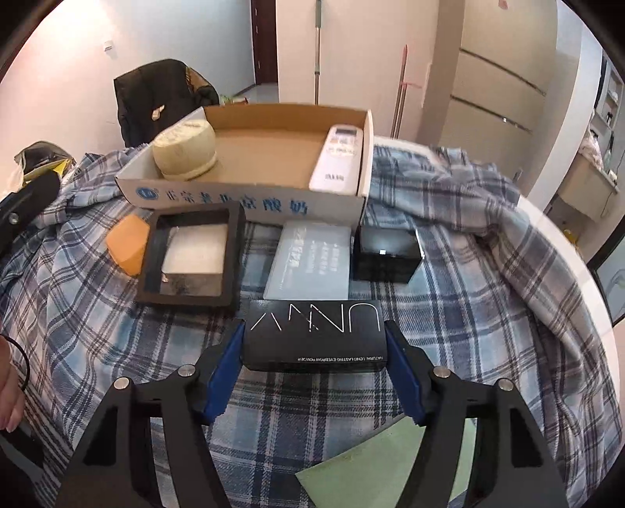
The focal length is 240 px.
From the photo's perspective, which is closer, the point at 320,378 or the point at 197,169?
the point at 320,378

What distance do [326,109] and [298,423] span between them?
0.311 meters

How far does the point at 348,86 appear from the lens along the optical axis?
3.841 ft

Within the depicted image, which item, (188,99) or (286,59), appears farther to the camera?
(286,59)

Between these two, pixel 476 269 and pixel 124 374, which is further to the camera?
pixel 476 269

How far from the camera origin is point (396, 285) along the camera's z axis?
0.157 m

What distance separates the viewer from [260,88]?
10.210 ft

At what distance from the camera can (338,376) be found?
0.122 m

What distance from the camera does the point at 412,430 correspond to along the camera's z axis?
93 mm

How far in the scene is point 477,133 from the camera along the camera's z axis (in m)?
0.821

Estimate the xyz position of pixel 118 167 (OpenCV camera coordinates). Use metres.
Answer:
(-0.268, -0.131, 0.234)

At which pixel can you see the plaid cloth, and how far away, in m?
(488, 313), 0.138 m

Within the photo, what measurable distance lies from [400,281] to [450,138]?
1.136 m

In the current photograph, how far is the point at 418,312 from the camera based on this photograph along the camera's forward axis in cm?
14.4

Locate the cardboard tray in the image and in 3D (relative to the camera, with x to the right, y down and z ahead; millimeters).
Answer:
(250, 200), at (-43, -43, 163)

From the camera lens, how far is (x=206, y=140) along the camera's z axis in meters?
0.207

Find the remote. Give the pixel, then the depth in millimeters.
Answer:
(339,159), 213 millimeters

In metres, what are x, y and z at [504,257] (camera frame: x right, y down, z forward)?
(0.157, -0.003, 0.148)

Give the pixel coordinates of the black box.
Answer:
[315, 335]

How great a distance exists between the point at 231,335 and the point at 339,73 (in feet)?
5.087

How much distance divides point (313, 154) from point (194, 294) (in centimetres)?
19.2
